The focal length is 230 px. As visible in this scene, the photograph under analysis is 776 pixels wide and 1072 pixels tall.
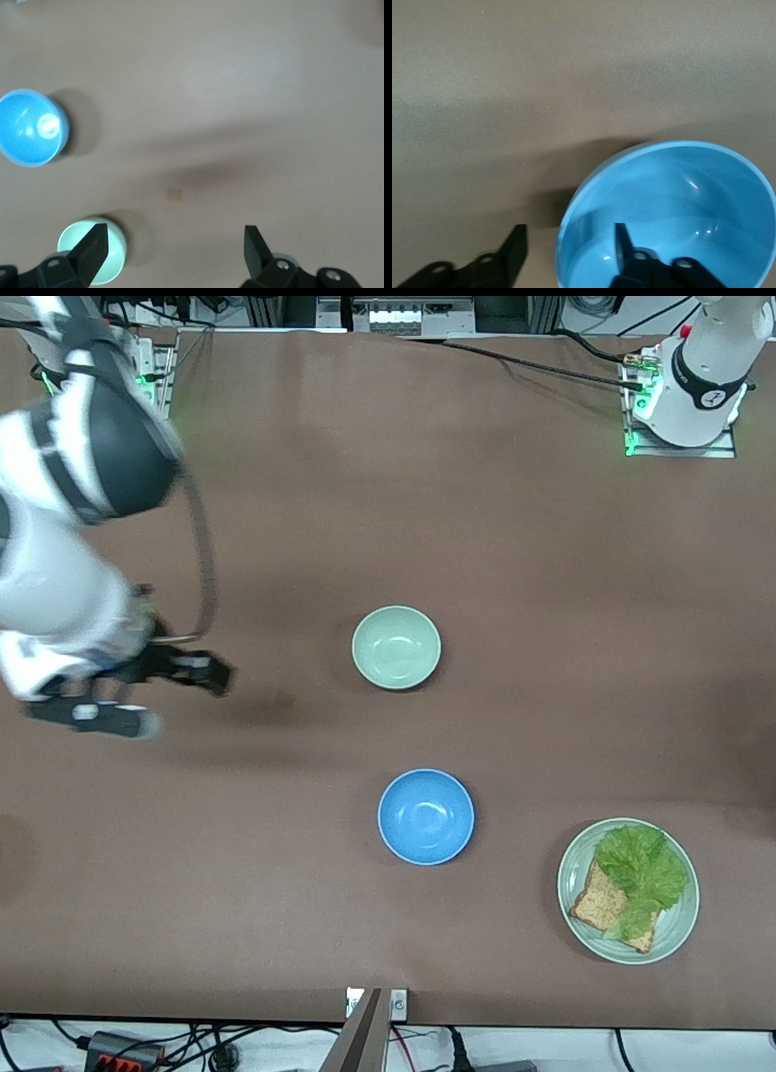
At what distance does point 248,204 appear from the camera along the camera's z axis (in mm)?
447

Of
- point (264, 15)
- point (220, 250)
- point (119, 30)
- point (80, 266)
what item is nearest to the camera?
point (80, 266)

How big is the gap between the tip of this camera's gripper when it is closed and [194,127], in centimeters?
28.4

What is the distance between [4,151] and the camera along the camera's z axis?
41.3 cm

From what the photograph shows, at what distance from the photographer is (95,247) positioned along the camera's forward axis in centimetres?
13.0

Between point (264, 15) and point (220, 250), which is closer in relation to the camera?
point (264, 15)

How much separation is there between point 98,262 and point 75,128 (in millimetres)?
379

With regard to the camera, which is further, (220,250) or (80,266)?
(220,250)

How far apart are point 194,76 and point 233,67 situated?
0.234 ft

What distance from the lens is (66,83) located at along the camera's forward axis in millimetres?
441

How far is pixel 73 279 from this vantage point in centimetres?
9.0

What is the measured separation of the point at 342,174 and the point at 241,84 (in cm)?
24.7

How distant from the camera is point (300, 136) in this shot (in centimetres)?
41.5

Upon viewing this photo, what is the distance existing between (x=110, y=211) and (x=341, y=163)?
0.455m

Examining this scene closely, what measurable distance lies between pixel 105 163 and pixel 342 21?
0.492m

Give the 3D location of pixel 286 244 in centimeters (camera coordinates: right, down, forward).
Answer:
(18.3, 19.6, 45.3)

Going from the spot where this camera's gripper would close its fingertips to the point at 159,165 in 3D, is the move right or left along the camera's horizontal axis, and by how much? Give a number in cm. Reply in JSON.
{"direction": "left", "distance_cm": 5.6}

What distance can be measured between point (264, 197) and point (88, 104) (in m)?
0.383

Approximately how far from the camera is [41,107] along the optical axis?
1.415ft

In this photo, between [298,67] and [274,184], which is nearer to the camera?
[298,67]

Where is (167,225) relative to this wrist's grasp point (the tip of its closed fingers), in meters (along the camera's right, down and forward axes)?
(-0.040, 0.104, 0.307)

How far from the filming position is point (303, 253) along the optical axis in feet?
1.485

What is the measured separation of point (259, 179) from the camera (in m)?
0.436

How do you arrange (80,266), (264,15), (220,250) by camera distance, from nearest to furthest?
(80,266) → (264,15) → (220,250)

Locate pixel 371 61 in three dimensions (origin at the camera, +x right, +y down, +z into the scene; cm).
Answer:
(29.7, -14.0, 38.3)

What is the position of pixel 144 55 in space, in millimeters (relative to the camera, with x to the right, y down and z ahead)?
(-88, -162, 419)

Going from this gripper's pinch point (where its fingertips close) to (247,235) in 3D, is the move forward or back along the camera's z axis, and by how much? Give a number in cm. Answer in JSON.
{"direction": "back", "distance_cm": 2.9}
